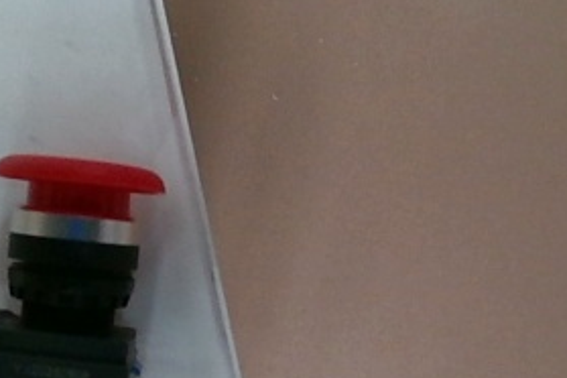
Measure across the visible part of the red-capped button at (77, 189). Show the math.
Physical span ~ 1.2 cm
Edge pixels: (75, 213), (81, 159)
Span in pixels = sqrt((81 - 75)**2 + (213 - 159)**2) = 54 px
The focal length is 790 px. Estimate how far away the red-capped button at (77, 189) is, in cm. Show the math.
Depth = focal length * physical span / span in pixels = 790 * 1.2 / 54 = 17.6 cm
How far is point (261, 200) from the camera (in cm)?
33.9
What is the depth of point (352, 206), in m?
0.340
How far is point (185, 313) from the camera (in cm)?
20.1
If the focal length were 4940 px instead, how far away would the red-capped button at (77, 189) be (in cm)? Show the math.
Depth = focal length * physical span / span in pixels = 4940 * 1.2 / 54 = 109.8 cm
